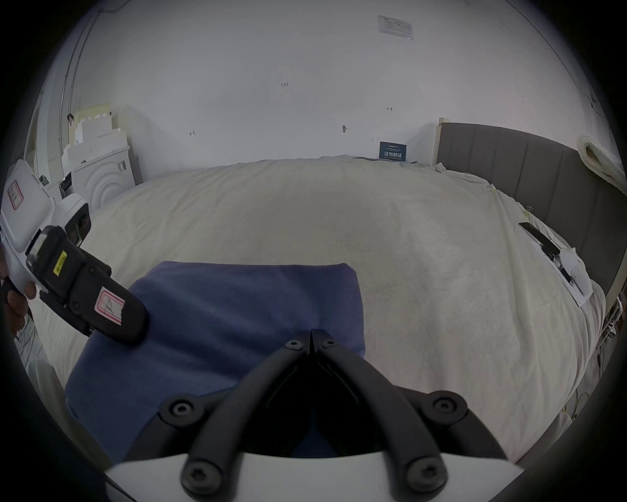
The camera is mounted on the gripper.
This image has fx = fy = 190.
farther from viewpoint the spot at pixel <466, 188> vs the spot at pixel <198, 336> - the spot at pixel <466, 188>
lens-to-spot at pixel <220, 187> distance - 17.9 inches
closer to viewer the spot at pixel <328, 364> vs the spot at pixel <353, 345> - the spot at pixel <328, 364>
the spot at pixel <361, 241> distance from the spot at pixel <466, 188> - 22.0 inches
the spot at pixel <458, 302> distance from viewpoint - 5.7 inches
the spot at pixel <328, 364> → the spot at pixel <353, 345> length - 2.3 inches
measured distance the spot at pixel <198, 336> to the spot at pixel <458, 302> - 9.4 inches
depth reading for the spot at pixel <361, 241> - 9.1 inches
